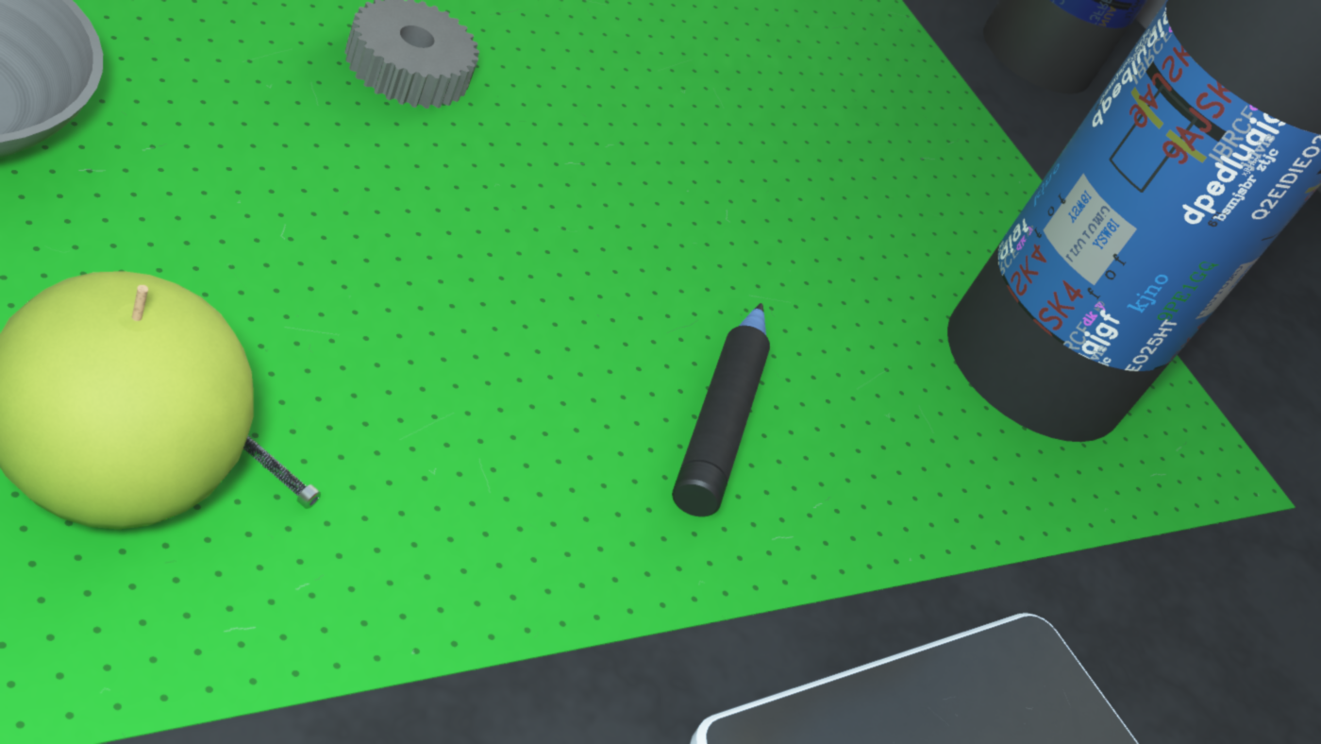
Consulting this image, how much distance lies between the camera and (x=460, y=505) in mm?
476

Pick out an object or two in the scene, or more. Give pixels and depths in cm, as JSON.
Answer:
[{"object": "bolt", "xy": [283, 474], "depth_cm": 45.4}, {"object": "gear", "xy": [411, 52], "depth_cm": 59.3}]

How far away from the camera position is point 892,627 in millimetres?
506

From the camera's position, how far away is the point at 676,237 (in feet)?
1.97

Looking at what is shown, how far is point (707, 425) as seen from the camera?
51.6 cm

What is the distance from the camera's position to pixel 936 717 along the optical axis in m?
0.48

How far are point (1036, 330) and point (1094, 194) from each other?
5.6cm

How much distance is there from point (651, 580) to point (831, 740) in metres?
0.07

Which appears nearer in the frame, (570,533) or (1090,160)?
(570,533)

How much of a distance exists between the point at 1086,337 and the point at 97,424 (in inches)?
13.25

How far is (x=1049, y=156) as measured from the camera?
74.1 cm

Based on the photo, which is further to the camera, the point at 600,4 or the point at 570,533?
the point at 600,4

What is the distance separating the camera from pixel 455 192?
571 millimetres

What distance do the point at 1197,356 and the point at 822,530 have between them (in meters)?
0.23

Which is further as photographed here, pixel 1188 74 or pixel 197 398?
pixel 1188 74

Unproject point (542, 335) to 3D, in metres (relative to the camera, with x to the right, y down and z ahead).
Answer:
(-0.039, -0.012, 0.537)

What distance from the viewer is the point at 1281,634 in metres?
0.57

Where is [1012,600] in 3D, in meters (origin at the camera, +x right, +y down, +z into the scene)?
(0.116, 0.075, 0.534)
